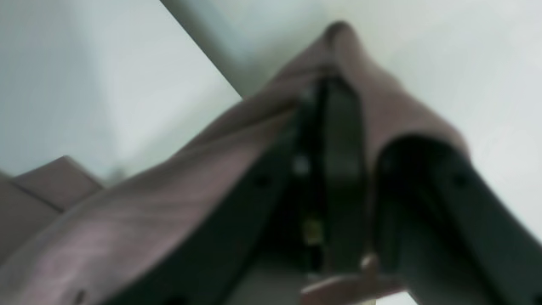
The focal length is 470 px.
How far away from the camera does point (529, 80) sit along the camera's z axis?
50.0 centimetres

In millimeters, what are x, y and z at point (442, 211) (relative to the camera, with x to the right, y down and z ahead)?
(29, 10, 75)

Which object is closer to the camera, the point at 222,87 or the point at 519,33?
the point at 519,33

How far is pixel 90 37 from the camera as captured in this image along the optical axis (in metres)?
0.617

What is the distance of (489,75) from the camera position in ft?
1.722

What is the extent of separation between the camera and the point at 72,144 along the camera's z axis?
0.569 metres

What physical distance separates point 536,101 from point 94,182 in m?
0.514

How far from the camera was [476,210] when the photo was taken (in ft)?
0.237

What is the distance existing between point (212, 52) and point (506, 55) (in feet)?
1.441

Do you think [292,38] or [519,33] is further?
[292,38]

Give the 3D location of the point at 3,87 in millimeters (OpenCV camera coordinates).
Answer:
(-275, -70, 554)

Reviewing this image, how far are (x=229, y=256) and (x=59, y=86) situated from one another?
1.857 ft

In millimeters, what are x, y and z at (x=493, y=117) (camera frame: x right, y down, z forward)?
(280, -44, 548)

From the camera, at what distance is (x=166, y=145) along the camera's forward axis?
62.5cm

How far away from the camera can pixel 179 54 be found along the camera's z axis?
26.55 inches

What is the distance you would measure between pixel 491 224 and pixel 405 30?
1.756 feet

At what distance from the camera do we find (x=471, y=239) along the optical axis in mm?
66

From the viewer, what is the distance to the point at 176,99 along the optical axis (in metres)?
0.651

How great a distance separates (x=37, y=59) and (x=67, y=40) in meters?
0.042

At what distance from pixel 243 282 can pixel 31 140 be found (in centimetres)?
54.0
